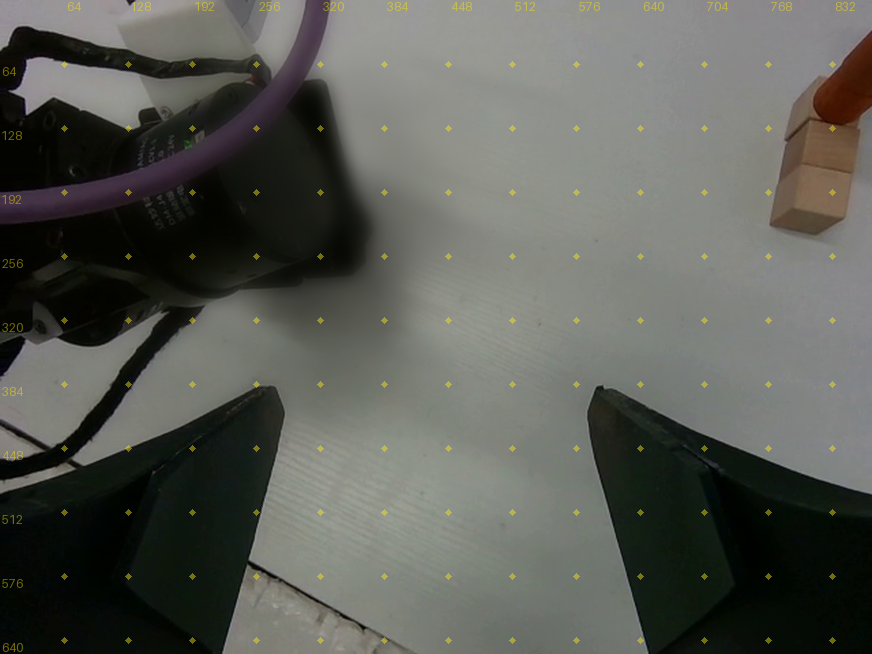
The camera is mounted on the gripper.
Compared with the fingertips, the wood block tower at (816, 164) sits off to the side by 9.1 inches right.
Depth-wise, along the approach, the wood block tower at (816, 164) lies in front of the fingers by 8.0 inches.
